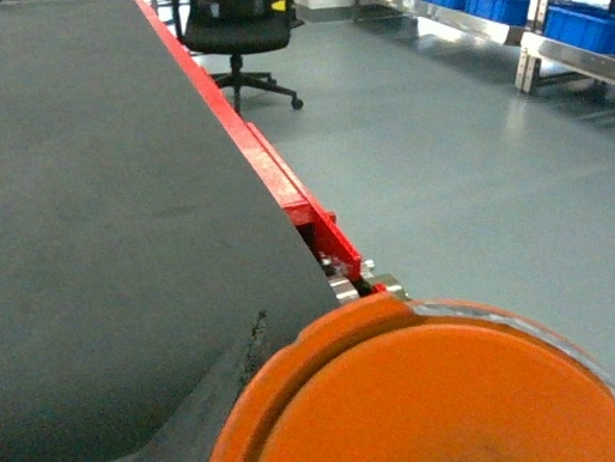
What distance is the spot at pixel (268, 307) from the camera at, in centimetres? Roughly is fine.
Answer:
45
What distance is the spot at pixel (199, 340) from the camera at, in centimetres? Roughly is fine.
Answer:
42
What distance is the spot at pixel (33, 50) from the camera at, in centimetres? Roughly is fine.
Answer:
104
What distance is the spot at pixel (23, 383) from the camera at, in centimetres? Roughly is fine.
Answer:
38
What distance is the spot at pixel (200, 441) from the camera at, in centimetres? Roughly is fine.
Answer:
7
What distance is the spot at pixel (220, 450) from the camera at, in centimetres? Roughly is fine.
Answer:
7
